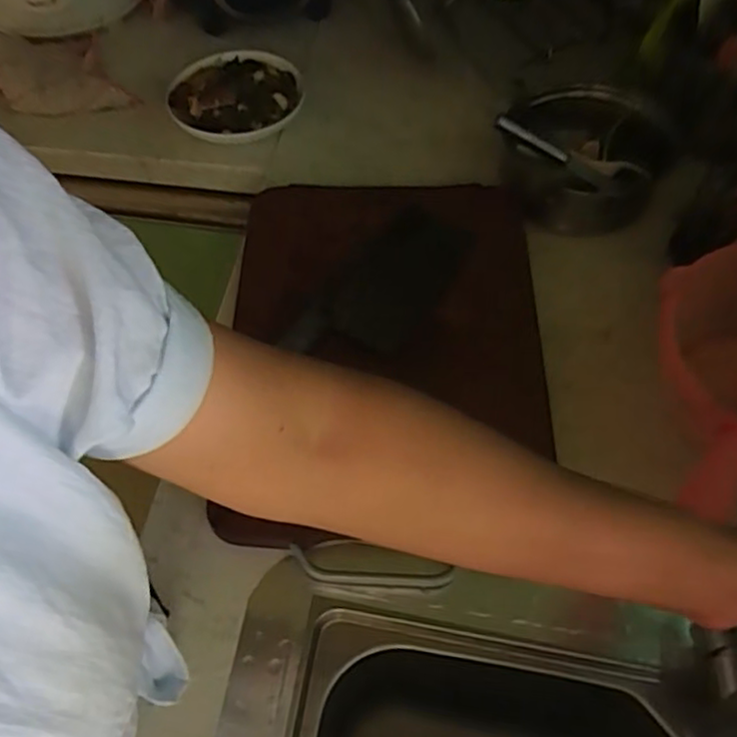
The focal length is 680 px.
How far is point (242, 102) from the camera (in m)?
0.80
